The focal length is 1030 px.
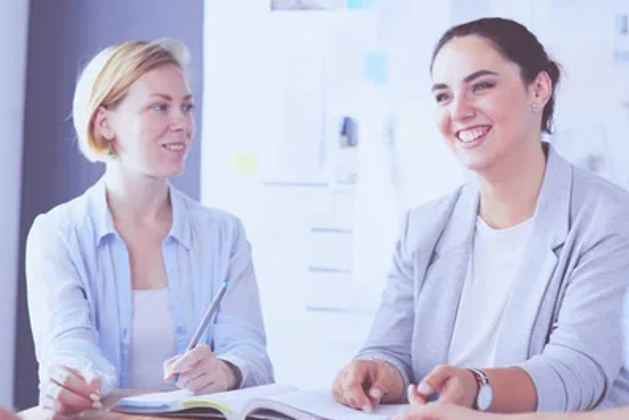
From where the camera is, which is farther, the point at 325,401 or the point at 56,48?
the point at 56,48

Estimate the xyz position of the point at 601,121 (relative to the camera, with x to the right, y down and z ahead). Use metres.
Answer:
(0.84, -0.26, 3.07)

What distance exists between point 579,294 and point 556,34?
144cm

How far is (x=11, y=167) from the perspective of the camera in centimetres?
340

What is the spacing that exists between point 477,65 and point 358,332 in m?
1.28

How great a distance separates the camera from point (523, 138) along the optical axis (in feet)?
6.98

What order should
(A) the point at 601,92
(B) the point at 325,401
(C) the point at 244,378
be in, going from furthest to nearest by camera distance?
(A) the point at 601,92 > (C) the point at 244,378 > (B) the point at 325,401

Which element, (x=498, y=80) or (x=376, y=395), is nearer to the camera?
(x=376, y=395)

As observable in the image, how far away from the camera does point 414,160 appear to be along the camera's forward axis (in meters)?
3.19

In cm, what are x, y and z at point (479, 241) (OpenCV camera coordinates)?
(33, 6, 211)

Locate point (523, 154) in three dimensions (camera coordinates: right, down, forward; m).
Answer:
(0.42, -0.11, 2.11)

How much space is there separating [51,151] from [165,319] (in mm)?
1390

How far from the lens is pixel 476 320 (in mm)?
2032

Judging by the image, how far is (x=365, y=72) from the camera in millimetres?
3231

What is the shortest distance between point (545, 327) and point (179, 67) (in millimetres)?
1188

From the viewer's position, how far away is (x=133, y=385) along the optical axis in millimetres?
2245

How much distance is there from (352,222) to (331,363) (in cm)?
44

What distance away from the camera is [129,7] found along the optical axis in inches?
136

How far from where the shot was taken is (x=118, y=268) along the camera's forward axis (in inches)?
88.8

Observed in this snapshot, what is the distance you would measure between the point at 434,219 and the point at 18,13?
6.24 ft

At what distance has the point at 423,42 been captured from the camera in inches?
125

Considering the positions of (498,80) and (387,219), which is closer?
(498,80)

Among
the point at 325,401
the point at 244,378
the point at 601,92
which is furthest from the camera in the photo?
the point at 601,92
